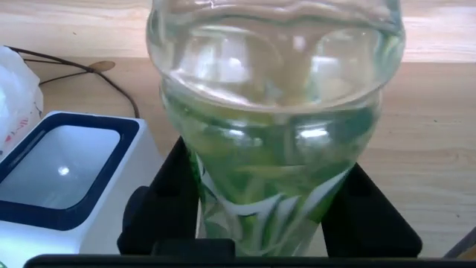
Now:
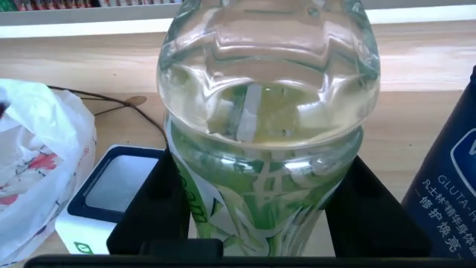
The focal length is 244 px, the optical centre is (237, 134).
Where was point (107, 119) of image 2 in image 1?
[62, 86]
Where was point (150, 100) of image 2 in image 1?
[120, 66]
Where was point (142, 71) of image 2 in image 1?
[111, 30]
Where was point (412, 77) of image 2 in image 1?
[429, 46]
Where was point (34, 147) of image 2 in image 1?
out of view
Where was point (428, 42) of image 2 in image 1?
[456, 0]
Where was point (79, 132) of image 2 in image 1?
[11, 95]
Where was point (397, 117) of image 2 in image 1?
[414, 90]
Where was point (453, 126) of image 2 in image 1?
out of view
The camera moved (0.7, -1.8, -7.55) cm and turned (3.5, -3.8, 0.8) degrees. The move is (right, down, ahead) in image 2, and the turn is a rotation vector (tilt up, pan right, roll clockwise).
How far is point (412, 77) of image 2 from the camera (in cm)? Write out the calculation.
In image 1: (429, 46)
Lens distortion: small
Corrected for the turn = (429, 46) rotated by (-3.5, 3.8, -0.8) degrees = (451, 55)
Shift in x = 451 - 412 = 39 px
Pixels from centre = 451 - 237 = 214 px
Depth = (focal length * move right - pixels from centre * move ahead) / shift = (244 * 0.7 - 214 * (-7.55)) / 39 = (170.8 - (-1615.7)) / 39 = 1786.5 / 39 = 45.8 cm
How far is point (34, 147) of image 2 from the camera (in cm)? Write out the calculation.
In image 1: out of view, so can't triangulate
Depth: about 40.4 cm
